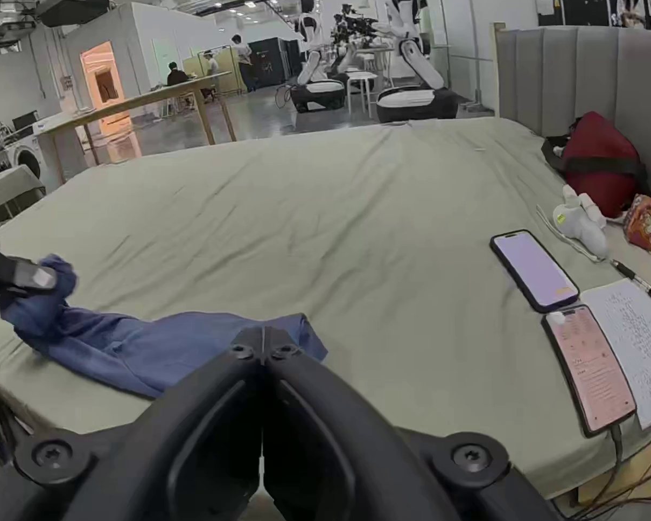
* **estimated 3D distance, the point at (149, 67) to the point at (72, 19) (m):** 2.36
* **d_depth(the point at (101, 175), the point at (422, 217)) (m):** 0.53
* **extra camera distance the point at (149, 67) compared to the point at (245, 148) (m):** 4.14
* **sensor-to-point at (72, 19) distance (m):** 3.56
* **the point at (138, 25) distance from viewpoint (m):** 4.44
